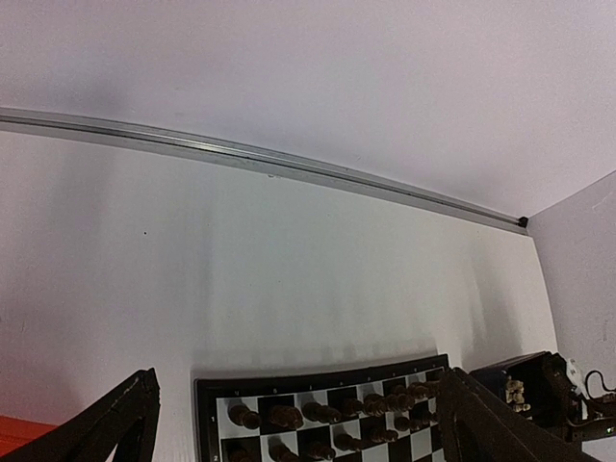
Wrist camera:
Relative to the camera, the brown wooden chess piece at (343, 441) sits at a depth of 235 mm.
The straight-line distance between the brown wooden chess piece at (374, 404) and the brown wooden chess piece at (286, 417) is 72 mm.
